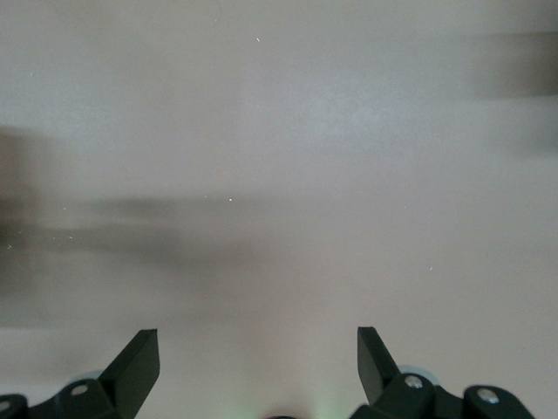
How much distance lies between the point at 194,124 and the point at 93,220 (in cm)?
26.3

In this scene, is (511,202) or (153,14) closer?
(153,14)

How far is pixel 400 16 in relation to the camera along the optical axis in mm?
547

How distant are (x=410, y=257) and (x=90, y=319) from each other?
0.631 metres

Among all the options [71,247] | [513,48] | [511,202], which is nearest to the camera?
[513,48]

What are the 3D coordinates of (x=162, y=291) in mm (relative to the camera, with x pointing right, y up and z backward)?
(-228, -156, -648)

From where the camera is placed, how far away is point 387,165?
1.942ft

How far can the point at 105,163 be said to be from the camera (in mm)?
605

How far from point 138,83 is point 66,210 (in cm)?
27.1

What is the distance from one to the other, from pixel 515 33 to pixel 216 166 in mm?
542

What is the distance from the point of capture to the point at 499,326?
2.101ft

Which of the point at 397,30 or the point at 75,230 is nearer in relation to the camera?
the point at 397,30

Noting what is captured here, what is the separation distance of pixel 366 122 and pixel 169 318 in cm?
52.0

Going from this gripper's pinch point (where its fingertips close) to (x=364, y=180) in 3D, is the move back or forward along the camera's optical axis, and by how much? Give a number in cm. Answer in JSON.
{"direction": "forward", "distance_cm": 43.4}

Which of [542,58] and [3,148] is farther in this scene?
[3,148]

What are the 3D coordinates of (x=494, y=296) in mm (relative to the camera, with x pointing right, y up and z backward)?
(402, -161, -630)

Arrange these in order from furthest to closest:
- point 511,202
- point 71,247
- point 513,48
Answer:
point 71,247, point 511,202, point 513,48

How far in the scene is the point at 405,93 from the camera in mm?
569

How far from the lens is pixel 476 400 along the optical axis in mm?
95

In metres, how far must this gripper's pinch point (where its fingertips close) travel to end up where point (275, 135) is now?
0.465

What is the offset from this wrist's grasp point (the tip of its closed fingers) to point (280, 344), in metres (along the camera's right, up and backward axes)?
(0.009, -0.202, -0.497)

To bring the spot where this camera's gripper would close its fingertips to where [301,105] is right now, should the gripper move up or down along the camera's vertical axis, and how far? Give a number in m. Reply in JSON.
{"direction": "up", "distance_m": 0.241}

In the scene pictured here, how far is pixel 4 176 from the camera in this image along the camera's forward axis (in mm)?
615

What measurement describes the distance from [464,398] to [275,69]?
1.823ft

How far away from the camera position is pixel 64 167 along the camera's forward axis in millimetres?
609

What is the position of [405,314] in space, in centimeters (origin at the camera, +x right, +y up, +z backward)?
(23.8, -19.8, -64.1)

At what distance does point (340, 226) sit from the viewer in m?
0.614
